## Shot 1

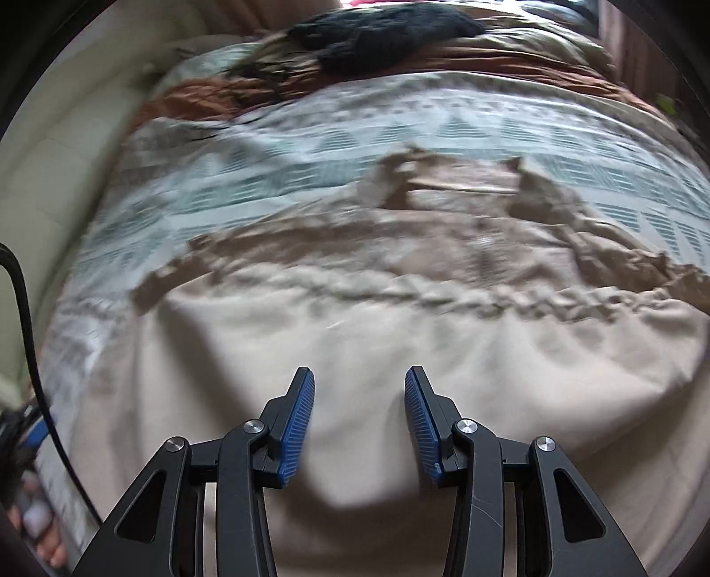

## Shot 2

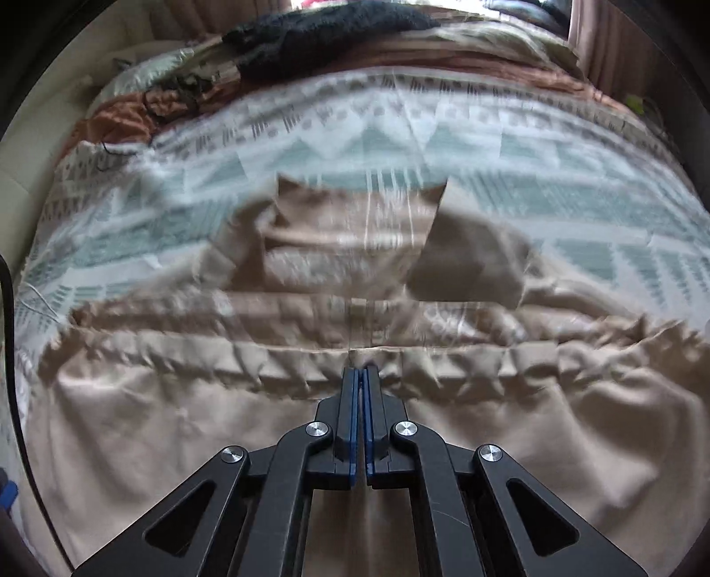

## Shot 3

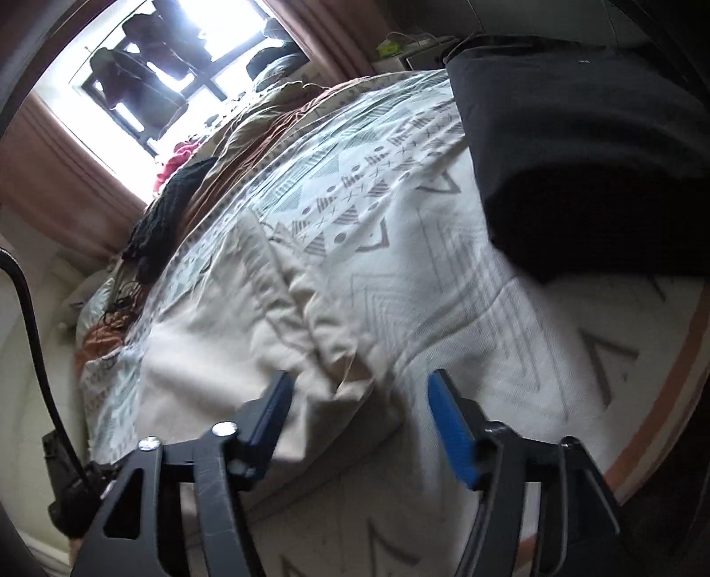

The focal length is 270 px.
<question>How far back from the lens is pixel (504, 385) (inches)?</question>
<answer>4.9</answer>
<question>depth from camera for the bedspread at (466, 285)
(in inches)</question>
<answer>6.5</answer>
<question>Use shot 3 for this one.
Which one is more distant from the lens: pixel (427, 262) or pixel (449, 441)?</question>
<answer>pixel (427, 262)</answer>
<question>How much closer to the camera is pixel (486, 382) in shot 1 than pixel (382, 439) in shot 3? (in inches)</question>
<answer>0.9</answer>
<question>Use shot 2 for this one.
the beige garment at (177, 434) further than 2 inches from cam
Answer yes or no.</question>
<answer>Yes</answer>
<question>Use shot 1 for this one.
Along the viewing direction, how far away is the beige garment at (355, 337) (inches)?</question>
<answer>5.9</answer>
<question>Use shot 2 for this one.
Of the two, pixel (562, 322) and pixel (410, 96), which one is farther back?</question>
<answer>pixel (410, 96)</answer>
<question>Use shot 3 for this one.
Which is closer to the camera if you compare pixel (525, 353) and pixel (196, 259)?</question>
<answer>pixel (525, 353)</answer>
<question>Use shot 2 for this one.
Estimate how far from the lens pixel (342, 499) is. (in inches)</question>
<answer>3.6</answer>
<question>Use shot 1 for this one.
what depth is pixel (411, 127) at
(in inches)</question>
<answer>11.4</answer>
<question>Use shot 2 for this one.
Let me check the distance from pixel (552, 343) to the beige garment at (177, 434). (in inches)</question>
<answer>7.6</answer>
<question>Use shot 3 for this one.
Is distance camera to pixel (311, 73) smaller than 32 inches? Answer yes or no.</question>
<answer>No</answer>
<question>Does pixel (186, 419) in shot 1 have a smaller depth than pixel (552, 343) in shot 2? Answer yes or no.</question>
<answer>No</answer>
